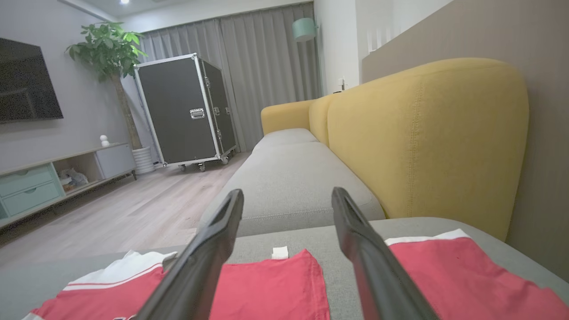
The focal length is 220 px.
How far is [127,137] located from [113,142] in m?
0.287

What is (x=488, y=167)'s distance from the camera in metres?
0.505

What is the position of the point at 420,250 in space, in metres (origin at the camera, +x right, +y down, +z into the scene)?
(0.175, 0.094, 0.278)

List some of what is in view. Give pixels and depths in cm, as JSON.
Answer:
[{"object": "yellow backrest", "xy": [422, 133], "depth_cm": 50.1}, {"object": "garment", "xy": [267, 284], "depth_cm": 28.8}]

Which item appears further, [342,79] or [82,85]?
[82,85]

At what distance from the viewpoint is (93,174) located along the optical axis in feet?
7.545

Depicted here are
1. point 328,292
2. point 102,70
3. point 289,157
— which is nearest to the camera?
point 328,292

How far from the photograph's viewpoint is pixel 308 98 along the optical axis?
139.63 inches

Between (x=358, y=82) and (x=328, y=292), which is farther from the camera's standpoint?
(x=358, y=82)

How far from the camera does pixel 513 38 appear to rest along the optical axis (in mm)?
516

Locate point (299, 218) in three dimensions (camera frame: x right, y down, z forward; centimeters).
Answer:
(4.2, 11.4, 60.4)

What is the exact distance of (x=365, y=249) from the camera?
7.4 cm

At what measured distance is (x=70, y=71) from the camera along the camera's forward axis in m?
2.404

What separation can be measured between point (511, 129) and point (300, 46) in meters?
3.445

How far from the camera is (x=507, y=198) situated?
53.2 cm

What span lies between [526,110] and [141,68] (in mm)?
3025

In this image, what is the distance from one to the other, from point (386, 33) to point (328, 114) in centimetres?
73.6

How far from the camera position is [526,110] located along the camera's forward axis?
47.0 cm
